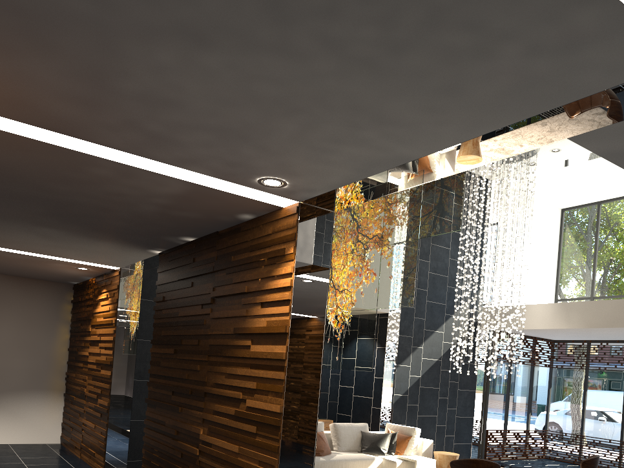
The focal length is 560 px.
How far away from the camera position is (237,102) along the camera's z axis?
8.90 ft

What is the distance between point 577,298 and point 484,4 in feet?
40.7

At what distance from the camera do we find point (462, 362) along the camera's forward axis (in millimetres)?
11186

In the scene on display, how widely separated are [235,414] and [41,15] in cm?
297

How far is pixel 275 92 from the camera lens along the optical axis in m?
2.59

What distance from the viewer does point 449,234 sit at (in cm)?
1143

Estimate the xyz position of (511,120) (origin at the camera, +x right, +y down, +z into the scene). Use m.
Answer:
(0.88, -0.48, 2.66)

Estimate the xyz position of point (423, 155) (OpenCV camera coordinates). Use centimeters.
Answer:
(59, -39, 312)

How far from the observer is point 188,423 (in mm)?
4950

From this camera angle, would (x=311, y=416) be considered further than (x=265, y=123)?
Yes

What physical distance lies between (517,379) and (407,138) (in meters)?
10.7

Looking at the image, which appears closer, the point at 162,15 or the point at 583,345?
the point at 162,15

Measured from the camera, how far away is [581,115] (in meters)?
2.57

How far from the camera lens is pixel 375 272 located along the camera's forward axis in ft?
16.8

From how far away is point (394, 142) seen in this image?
298cm

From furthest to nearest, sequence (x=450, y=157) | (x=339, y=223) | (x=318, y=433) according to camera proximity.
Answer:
(x=318, y=433), (x=339, y=223), (x=450, y=157)

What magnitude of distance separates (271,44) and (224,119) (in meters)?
0.70

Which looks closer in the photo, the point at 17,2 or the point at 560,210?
the point at 17,2

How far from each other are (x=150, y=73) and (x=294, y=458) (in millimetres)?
2566

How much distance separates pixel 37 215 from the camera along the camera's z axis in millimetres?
5067

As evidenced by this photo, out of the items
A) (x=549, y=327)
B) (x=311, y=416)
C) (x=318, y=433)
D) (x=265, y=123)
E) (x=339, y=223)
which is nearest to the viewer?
(x=265, y=123)

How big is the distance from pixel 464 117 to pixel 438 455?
6627 mm

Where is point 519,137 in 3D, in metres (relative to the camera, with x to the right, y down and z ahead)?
(0.98, -0.44, 2.82)
